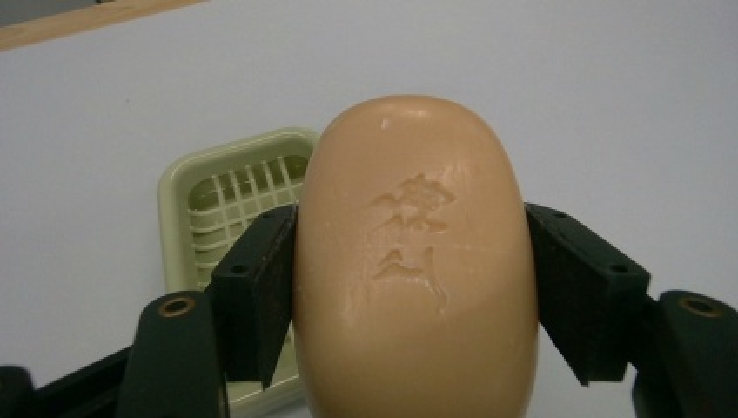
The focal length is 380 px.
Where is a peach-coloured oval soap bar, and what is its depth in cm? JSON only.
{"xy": [416, 316], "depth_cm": 7.0}
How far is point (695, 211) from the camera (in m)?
0.210
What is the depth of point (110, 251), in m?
0.196
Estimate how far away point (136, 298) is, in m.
0.184
